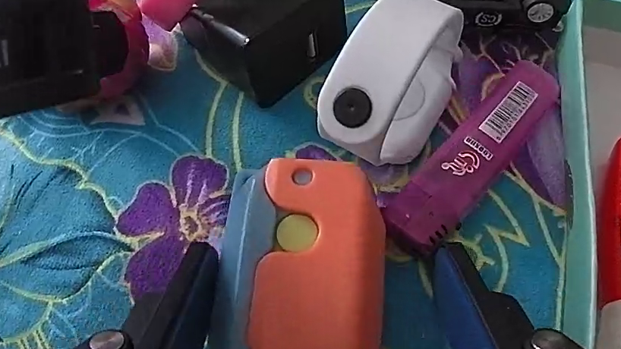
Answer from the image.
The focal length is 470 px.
Input: If the robot picked up the pink case seen at x=452, y=181 and carried it over to the orange-and-blue block toy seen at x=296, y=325, would it move up or down in the image?
Options: up | down
Output: down
Input: Which way must the orange-and-blue block toy move to reach the pink case seen at x=452, y=181, left or right?
Options: right | left
Output: right
Input: Does the pink case seen at x=452, y=181 have a width above 3 cm?
Options: No | Yes
Output: No
